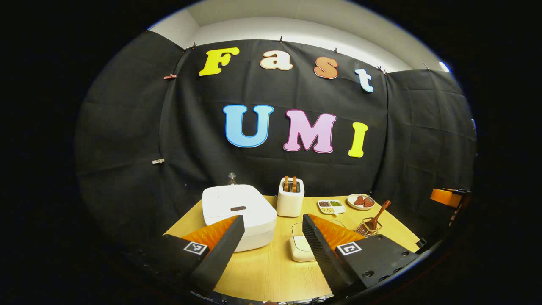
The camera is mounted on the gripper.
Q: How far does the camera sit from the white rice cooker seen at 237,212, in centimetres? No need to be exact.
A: Roughly 38 cm from the viewpoint.
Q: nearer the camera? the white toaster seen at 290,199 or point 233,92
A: It looks like the white toaster seen at 290,199 is nearer.
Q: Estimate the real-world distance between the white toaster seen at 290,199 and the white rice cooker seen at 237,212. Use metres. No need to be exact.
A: About 0.29 m, straight-line.
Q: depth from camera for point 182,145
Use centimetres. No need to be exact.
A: About 83 cm from the camera.
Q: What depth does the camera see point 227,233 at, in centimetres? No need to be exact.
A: Its depth is about 9 cm.
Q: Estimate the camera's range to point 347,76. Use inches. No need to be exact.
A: 30 in from the camera.
